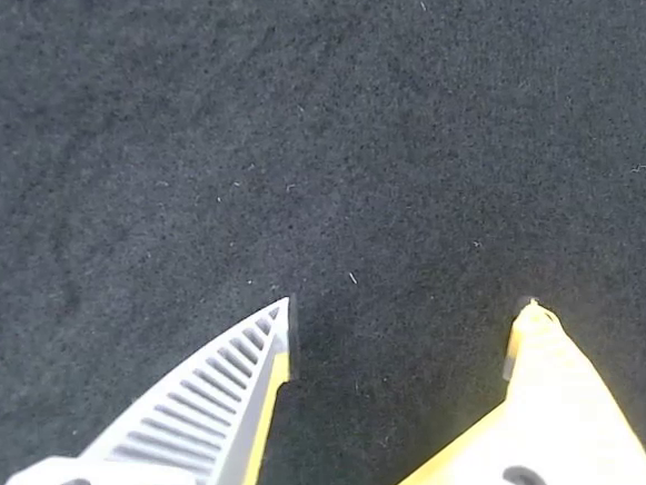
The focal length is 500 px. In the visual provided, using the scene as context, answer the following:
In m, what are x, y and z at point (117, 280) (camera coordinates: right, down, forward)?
(-0.057, 0.011, 0.140)

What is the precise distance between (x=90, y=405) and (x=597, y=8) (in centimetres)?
22.1

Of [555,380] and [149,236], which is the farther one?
[149,236]

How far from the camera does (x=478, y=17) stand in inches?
7.08

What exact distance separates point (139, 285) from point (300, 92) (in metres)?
0.076

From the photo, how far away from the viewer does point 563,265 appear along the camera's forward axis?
0.586 feet

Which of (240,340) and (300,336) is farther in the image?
(300,336)

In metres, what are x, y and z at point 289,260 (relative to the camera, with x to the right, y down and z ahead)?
(-0.010, 0.006, 0.153)

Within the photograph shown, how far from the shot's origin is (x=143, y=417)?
8.9 centimetres

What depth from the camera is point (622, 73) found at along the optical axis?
0.193 m

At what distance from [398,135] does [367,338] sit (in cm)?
6.7

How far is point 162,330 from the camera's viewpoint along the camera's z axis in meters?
0.141

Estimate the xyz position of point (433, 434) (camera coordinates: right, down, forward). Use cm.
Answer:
(3.4, 6.0, 16.0)

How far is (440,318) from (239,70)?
0.330ft

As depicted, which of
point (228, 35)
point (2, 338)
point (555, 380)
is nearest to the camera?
point (555, 380)

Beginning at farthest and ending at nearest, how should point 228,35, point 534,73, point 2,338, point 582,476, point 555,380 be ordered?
point 534,73
point 228,35
point 2,338
point 555,380
point 582,476

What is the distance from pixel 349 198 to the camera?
160 mm

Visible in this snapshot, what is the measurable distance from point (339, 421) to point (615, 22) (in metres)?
0.180

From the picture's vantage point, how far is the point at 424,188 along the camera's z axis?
16.7cm

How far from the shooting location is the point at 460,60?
0.578 feet

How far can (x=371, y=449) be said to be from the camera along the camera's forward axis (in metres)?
0.154
